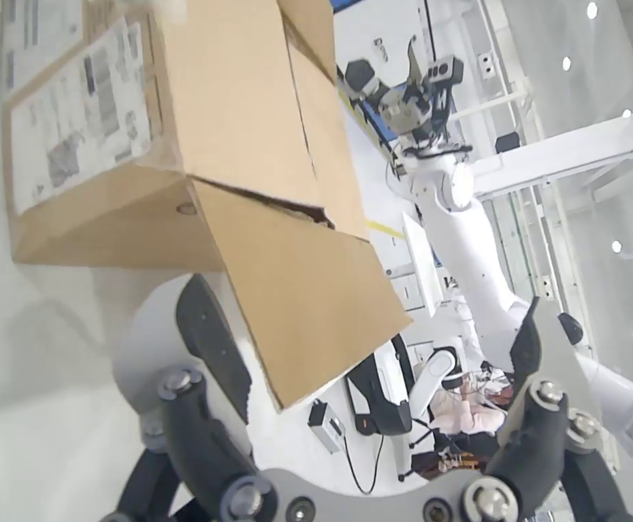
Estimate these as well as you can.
What's the camera depth reading for the spot at [477, 135]? Round it. Don't use digits.
eight hundred twenty-one centimetres
How far from the spot at [608, 87] is the spot at [298, 231]? Round it. Don't use digits.
one thousand thirty-one centimetres
Where along the depth axis is the spot at [608, 87], counting from the camera? Round it. Don't use digits.
six hundred seventy-two centimetres
Is the spot at [496, 150] more than 1800 centimetres from where the picture was taken?
no
